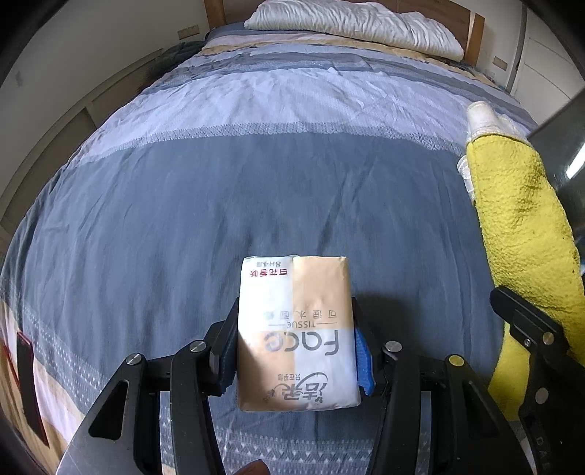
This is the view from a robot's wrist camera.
How far does the camera sit from the spot at pixel [163, 303], in inches? Digits only.
5.5
Checking: how far is the spot at pixel [486, 292] from my camera right now, in inches? Digits only.
5.1
what is distance of the spot at pixel [429, 258] to the camera
Measure in inches. Digits only.
5.9
From the camera, how far is the spot at pixel [393, 164], in inches? Digits only.
8.0
Of the two, the spot at pixel [246, 78] and the spot at pixel [360, 348], which one is farther back?
spot at pixel [246, 78]
what's the real distance the spot at pixel [429, 258] to the spot at pixel [273, 296]
Measure in inches. Digits only.
4.9
At what distance from the camera does the spot at pixel [273, 296] appear, in inches? Digits only.
3.5
